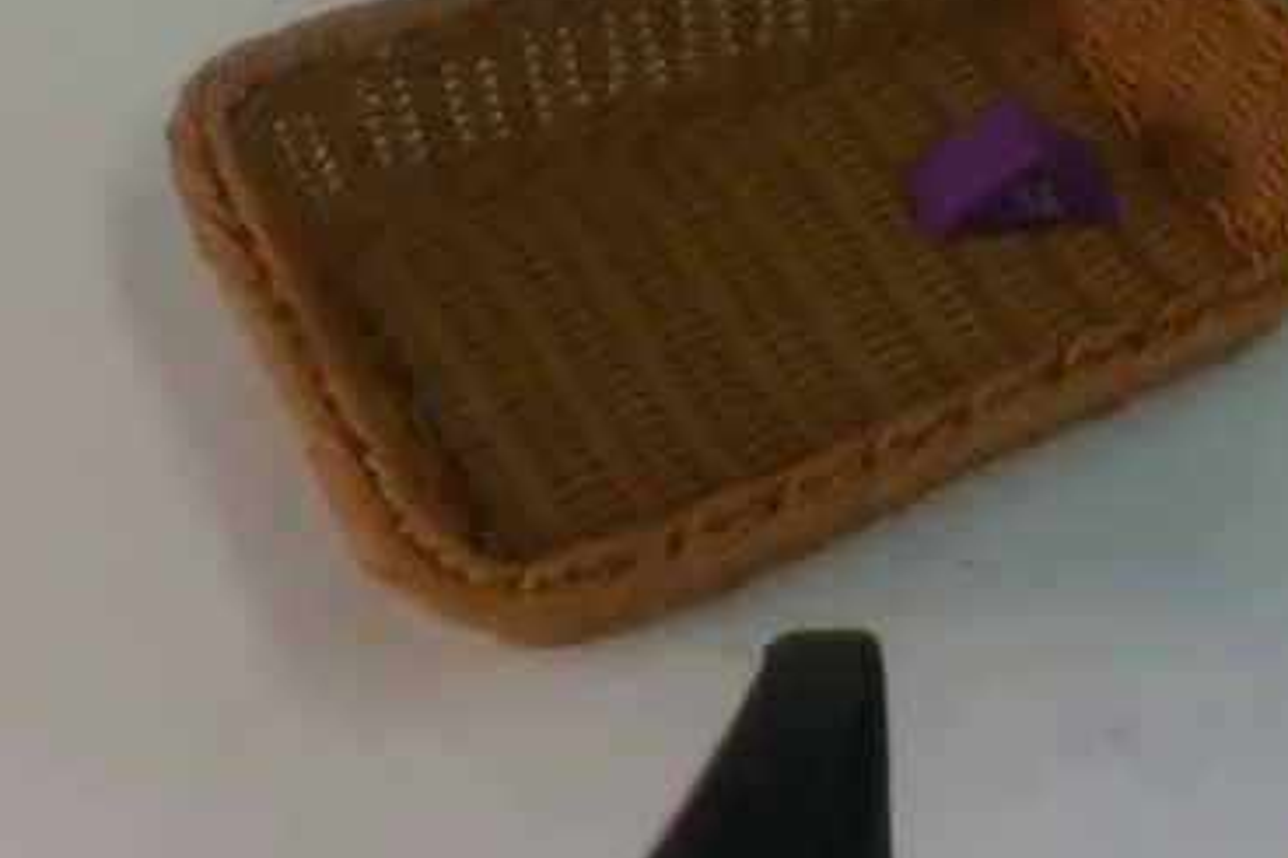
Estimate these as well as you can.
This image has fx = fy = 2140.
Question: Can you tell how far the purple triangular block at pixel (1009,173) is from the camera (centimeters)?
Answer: That's 61.0 cm.

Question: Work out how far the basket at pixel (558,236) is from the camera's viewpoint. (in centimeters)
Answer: Close to 61.4 cm.

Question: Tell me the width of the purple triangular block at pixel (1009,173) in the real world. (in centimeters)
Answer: 3.8 cm

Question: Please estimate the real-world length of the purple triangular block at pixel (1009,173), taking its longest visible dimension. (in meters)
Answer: around 0.057 m

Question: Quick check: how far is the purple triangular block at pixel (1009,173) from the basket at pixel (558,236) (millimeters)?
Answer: Looks like 130 mm.

